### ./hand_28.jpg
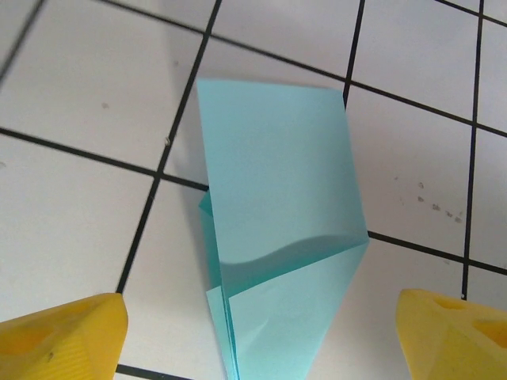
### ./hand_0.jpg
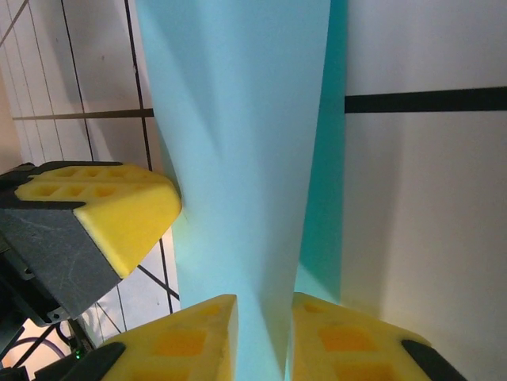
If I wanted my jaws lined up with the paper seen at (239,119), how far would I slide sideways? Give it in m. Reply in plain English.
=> My estimate is 0.007 m to the left.
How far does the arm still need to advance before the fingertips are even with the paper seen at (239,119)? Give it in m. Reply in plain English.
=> Approx. 0.031 m.
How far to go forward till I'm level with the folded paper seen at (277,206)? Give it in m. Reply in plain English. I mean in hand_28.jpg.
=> The folded paper seen at (277,206) is 0.078 m ahead.
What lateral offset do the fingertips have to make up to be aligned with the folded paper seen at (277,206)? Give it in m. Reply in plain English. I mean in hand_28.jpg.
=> Around 0.011 m to the right.
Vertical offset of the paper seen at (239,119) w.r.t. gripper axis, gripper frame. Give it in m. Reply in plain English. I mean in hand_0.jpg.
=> Nudge it 0.049 m up.
